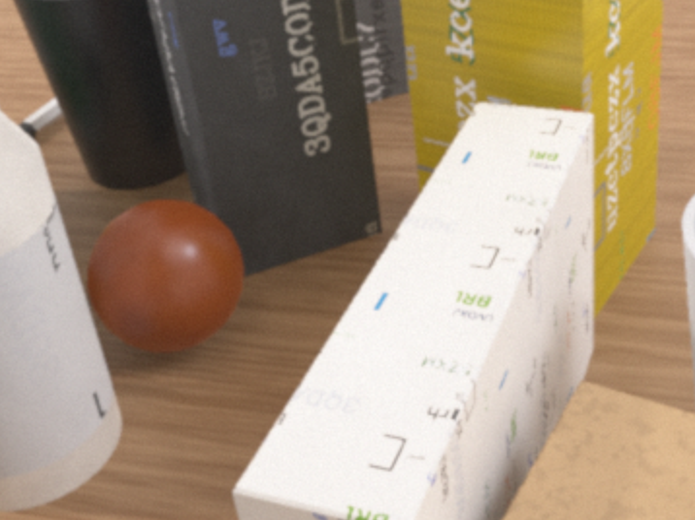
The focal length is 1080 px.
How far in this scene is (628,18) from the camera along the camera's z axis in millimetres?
356

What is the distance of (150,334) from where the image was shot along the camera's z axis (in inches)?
15.54

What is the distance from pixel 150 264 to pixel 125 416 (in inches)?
2.18

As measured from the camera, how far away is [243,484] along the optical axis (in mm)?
230

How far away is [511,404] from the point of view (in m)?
0.282

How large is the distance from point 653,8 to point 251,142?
161mm

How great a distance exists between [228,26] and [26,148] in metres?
0.098

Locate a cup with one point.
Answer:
[101, 57]

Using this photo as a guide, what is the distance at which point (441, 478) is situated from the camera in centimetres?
23.1

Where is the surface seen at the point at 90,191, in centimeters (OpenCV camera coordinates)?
(-12.2, -3.4, 52.5)

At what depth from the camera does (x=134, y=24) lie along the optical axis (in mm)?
465

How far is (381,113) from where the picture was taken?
0.554 meters

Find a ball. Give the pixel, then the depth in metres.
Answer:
(165,276), 0.386 metres

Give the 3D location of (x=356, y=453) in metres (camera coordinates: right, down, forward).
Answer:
(0.002, 0.040, 0.232)

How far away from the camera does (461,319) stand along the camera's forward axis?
0.262 metres
